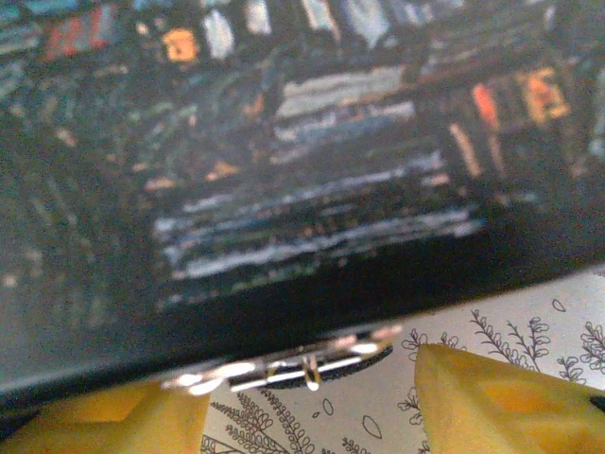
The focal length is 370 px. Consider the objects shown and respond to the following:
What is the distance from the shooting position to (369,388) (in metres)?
0.105

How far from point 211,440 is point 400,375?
2.24 inches

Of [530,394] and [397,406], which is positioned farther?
[397,406]

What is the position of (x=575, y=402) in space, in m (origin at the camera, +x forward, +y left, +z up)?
(0.062, -0.046, -0.030)

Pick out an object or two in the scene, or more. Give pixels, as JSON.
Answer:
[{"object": "padlock", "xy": [302, 364]}]

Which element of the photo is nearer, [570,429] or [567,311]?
[570,429]

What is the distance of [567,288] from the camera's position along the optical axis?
0.108m

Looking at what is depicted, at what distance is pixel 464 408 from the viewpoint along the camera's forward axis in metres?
0.064

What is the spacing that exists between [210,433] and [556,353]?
0.101m

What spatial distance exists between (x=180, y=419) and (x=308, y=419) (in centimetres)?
4.4

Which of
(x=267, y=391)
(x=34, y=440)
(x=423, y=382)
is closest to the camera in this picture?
(x=34, y=440)

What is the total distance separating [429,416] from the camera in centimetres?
8.2

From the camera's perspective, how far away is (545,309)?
0.350 ft

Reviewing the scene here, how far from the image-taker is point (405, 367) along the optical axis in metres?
0.105

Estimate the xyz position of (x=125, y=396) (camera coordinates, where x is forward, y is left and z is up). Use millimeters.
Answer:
(72, 36, -33)

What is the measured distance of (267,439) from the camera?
10.3cm

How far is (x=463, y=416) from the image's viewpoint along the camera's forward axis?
64 millimetres
